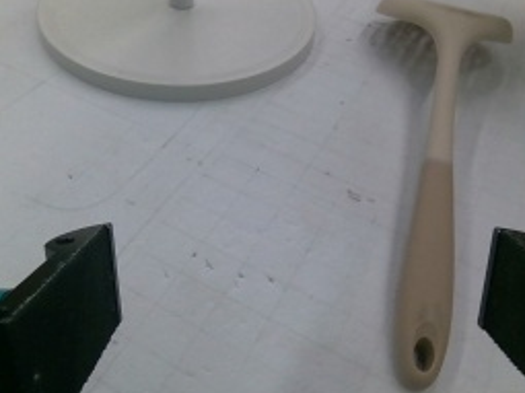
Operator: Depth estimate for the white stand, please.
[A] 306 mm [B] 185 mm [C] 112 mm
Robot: A
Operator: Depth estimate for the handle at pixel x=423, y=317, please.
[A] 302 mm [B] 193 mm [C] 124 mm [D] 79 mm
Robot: B
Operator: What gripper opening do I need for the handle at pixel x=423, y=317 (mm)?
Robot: 21 mm
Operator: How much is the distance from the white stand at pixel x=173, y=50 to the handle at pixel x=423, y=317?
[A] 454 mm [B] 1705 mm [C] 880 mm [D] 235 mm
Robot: D
